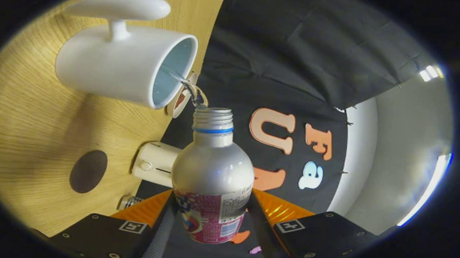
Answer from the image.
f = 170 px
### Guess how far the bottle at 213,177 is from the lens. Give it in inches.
Approx. 3.9 inches.

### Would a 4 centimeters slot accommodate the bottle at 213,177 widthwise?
No.

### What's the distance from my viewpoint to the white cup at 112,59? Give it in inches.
Approx. 2.9 inches.

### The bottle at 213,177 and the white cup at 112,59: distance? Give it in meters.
Approx. 0.102 meters.

